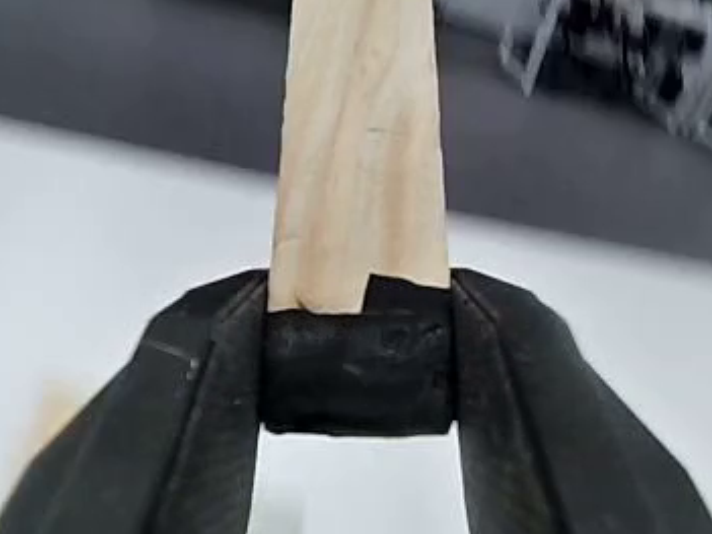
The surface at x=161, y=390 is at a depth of 7cm.
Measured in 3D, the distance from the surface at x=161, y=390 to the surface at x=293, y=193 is 5cm.
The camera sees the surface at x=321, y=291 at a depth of 10cm.
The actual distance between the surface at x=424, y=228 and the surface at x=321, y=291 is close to 2cm.
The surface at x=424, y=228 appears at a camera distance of 10cm.
